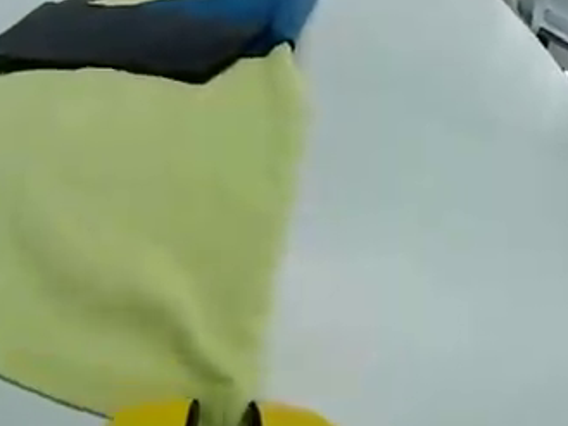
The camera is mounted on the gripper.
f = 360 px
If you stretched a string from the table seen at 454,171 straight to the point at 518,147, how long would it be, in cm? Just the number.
7.3
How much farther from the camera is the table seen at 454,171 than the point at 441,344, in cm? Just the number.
5.7
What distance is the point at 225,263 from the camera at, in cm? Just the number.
14.6
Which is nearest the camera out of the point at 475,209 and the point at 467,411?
point at 467,411
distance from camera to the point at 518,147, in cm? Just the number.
21.1
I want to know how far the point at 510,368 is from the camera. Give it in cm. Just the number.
12.6
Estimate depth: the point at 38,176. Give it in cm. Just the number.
17.1
